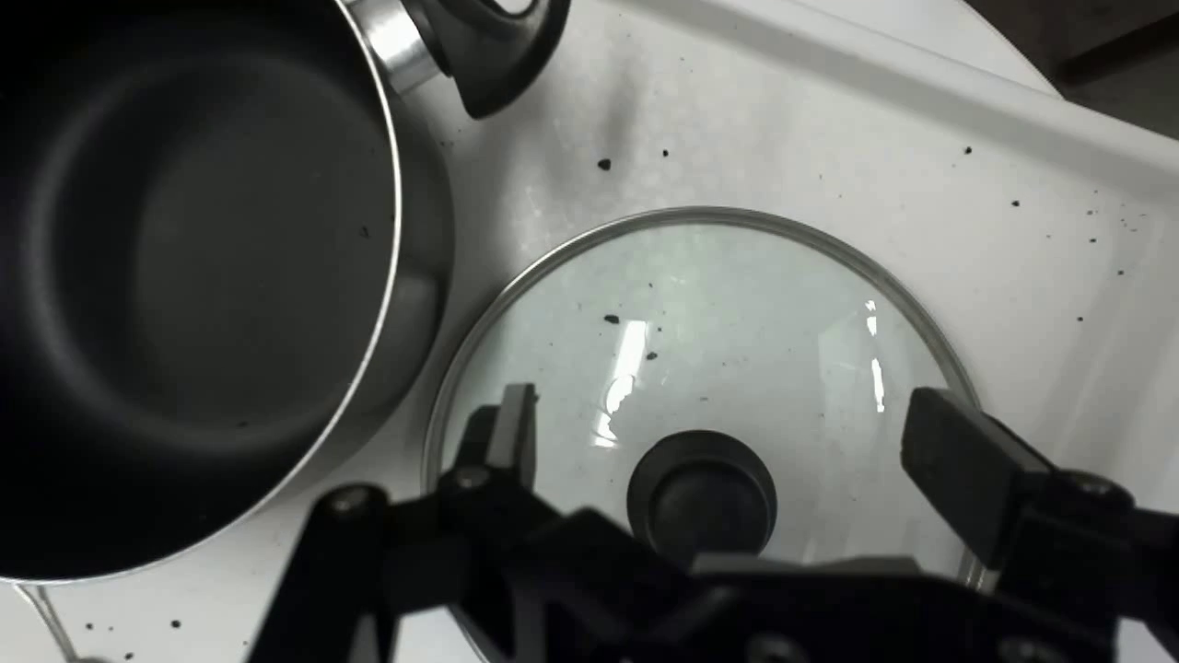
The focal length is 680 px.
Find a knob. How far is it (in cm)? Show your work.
Location: (705, 501)
Opposite edges: (627, 505), (773, 487)
Apparent size = sqrt((773 - 627)^2 + (505 - 487)^2) = 147 px
True size: about 5.6 cm
Distance from the camera = focal length * true size / apparent size = 680 * 5.6 / 147 = 25.9 cm
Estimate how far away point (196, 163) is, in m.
0.331
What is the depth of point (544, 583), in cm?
9.2
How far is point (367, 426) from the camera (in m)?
0.256
